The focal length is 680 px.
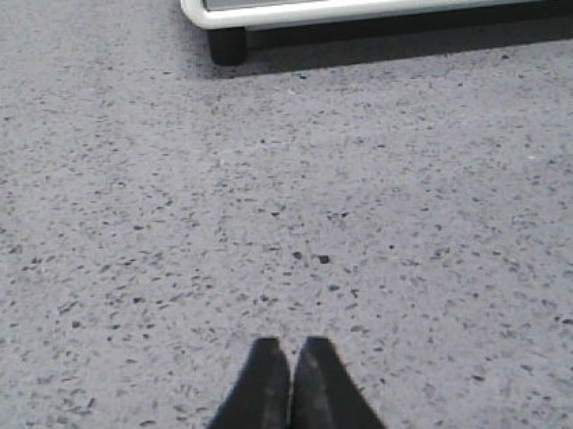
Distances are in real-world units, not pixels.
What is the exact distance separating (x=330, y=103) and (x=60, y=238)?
12.3 cm

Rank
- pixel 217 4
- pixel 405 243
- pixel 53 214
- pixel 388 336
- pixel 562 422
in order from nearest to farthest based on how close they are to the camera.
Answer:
pixel 562 422
pixel 388 336
pixel 405 243
pixel 53 214
pixel 217 4

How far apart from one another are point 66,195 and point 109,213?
21 millimetres

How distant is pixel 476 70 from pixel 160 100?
140 millimetres

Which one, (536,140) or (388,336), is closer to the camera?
(388,336)

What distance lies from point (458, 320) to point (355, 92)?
135 mm

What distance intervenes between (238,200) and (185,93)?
88mm

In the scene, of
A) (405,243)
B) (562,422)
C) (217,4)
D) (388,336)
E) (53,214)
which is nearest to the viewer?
(562,422)

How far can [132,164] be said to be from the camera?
0.26 metres

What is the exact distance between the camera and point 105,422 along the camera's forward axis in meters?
0.17

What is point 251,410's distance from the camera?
88 millimetres

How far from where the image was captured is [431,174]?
0.24 metres

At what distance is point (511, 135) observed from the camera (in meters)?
0.25

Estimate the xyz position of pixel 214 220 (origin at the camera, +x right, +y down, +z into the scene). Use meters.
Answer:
(-0.023, 0.002, 0.224)

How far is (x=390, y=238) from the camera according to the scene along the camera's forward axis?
0.21 metres

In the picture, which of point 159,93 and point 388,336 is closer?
point 388,336

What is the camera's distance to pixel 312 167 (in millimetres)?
244

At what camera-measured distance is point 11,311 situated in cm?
19.7

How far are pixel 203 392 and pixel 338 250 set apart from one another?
0.06m

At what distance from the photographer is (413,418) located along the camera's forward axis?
0.530 ft

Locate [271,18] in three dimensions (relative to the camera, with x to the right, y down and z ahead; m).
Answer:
(-0.006, -0.083, 0.287)

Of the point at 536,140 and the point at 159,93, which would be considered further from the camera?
the point at 159,93

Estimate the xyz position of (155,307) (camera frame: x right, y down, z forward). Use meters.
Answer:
(-0.037, 0.026, 0.195)
